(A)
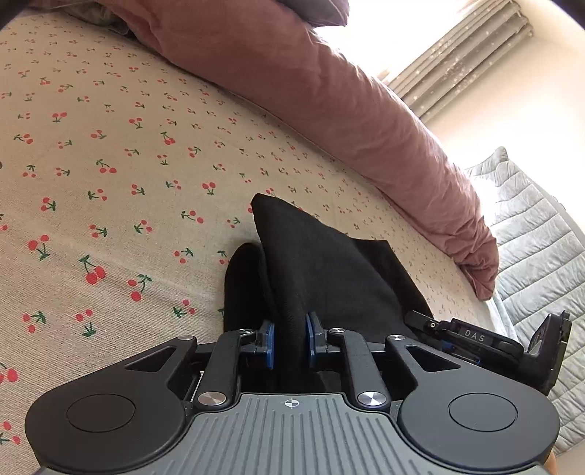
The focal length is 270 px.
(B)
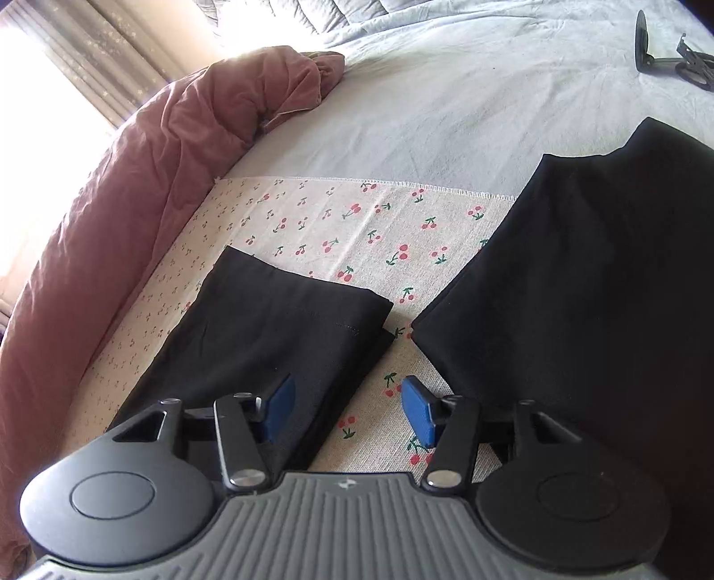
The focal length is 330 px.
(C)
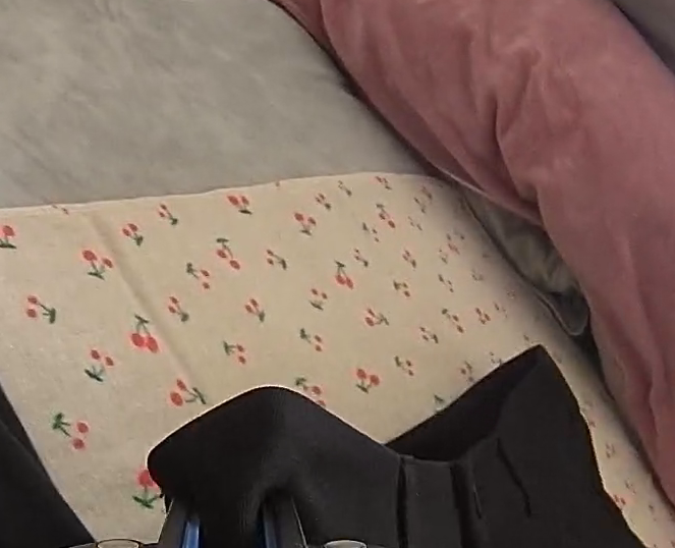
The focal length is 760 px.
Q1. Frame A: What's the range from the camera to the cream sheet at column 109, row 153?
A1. Roughly 17 centimetres.

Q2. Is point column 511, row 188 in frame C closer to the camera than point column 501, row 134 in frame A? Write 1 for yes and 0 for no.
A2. 1

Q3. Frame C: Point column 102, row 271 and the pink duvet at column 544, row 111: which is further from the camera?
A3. The pink duvet at column 544, row 111.

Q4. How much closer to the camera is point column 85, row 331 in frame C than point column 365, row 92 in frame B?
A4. 14 centimetres.

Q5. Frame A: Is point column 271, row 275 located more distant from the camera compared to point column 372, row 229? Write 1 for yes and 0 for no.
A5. 0

